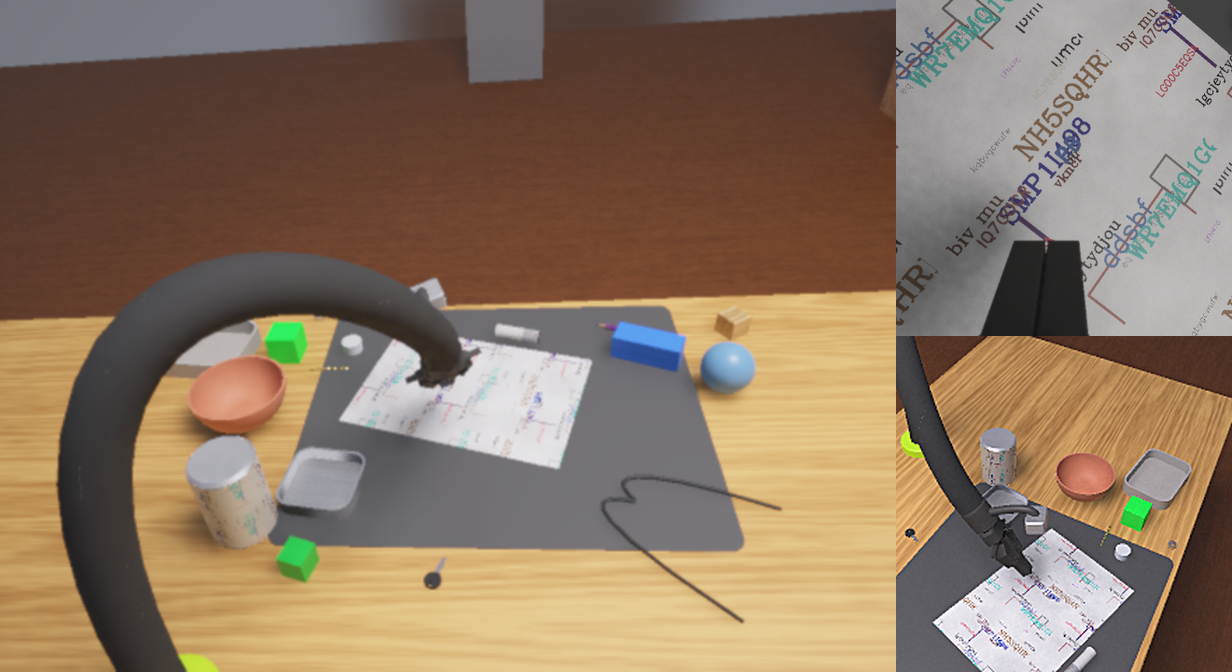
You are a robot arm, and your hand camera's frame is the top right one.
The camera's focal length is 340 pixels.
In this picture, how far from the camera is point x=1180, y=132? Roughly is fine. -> 7 inches
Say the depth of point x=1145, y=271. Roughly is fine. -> 6 inches
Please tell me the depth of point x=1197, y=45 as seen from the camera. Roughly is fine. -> 7 inches
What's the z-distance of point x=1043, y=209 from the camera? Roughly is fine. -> 6 inches
